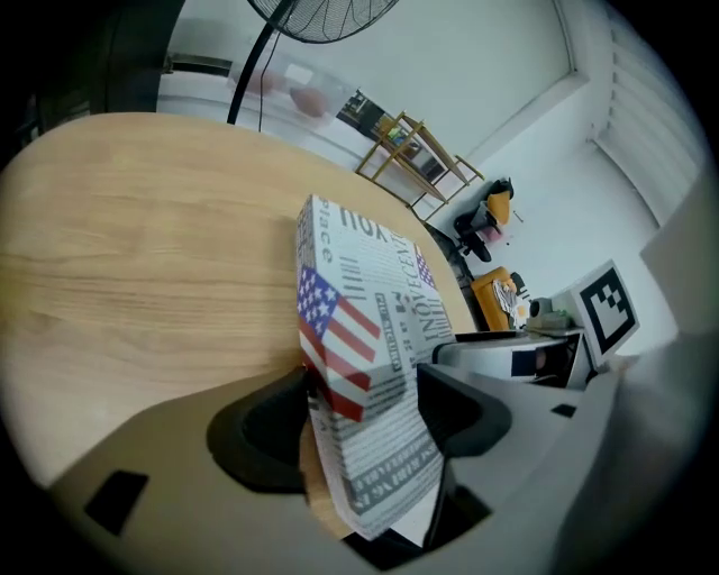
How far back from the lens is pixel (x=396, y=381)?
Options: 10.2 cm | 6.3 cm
10.2 cm
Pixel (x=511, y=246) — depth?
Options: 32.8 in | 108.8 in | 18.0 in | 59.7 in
59.7 in
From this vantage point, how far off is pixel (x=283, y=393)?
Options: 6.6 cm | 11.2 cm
6.6 cm
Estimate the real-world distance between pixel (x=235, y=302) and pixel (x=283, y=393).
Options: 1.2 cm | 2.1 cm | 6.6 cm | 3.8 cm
6.6 cm
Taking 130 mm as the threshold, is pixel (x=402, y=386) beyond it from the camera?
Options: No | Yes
No
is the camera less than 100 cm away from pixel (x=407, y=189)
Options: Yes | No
No
